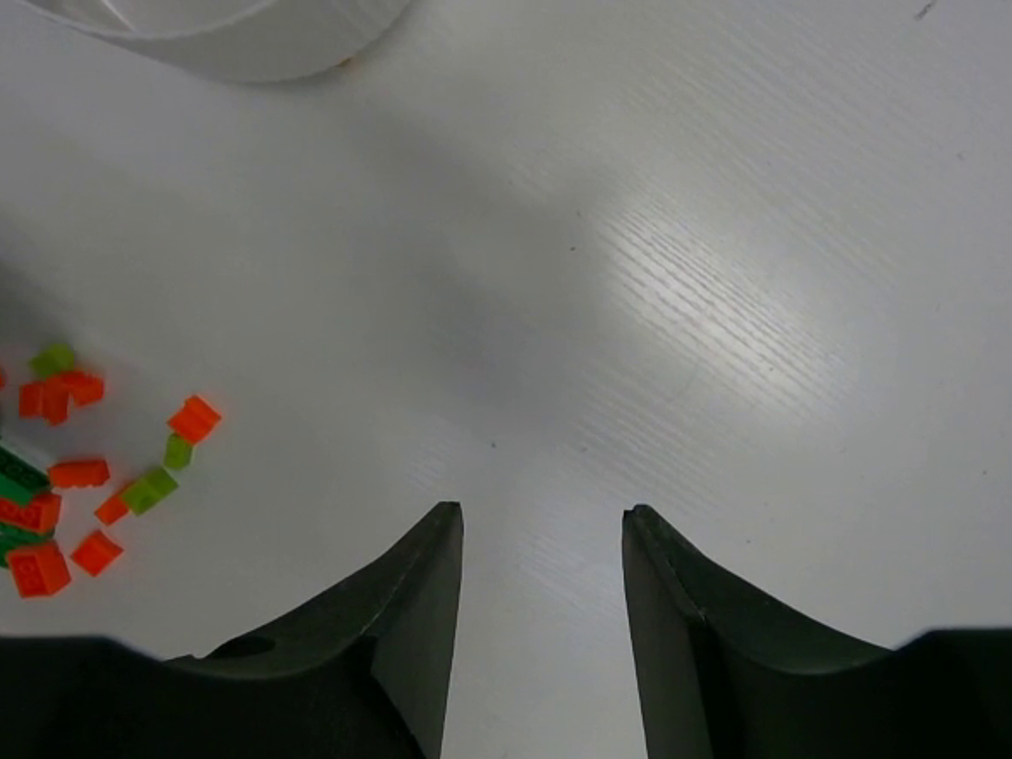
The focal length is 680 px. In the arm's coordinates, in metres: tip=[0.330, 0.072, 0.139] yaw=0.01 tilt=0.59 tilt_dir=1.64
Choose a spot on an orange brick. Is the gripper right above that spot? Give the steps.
Orange brick: pixel (38, 567)
Going straight down, the gripper lands at: (558, 376)
Offset right in the image ~ -0.248 m
Offset up in the image ~ -0.092 m
Image right, in the arm's axes = (cos(yaw), sin(yaw)) = (cos(0.01), sin(0.01)) = (1.000, 0.010)
Image up, in the arm's axes = (-sin(yaw), cos(yaw)) = (-0.010, 1.000)
Move = offset right * image right + offset up * image up = -0.248 * (1.000, 0.010) + (-0.092) * (-0.010, 1.000) = (-0.247, -0.094) m
New position = tip + move = (0.330, 0.072) + (-0.247, -0.094) = (0.083, -0.022) m
Length of the move = sqrt((-0.247)**2 + (-0.094)**2) = 0.264 m
Lined up (within 0.02 m)? 0.264 >= 0.02, so no
